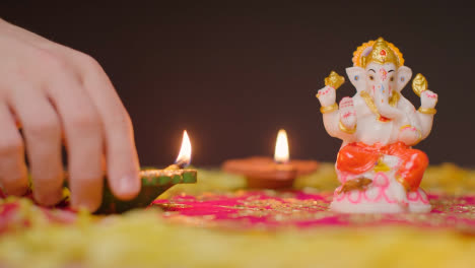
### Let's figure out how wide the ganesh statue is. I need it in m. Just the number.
0.07

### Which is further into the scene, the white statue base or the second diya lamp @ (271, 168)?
second diya lamp

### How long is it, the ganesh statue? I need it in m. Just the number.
0.11

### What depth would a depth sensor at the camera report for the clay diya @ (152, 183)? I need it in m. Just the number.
0.41

